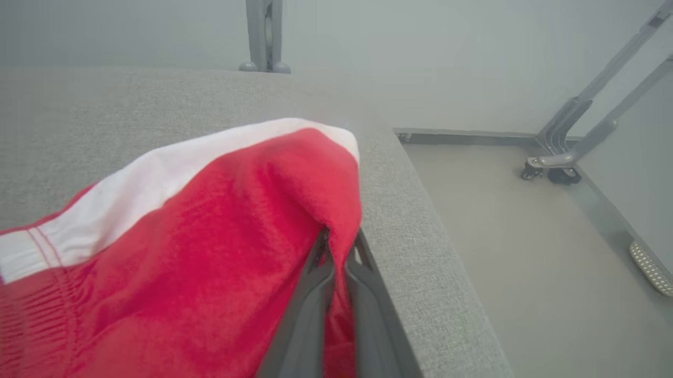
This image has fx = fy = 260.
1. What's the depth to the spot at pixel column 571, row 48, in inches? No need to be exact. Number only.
24
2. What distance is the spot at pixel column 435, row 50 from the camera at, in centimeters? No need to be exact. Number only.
57
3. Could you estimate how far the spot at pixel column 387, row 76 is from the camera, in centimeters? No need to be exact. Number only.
61
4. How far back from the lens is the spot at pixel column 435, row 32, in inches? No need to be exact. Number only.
21
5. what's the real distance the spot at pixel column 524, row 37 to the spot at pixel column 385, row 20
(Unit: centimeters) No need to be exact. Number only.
34
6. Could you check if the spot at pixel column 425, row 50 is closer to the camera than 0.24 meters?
nope
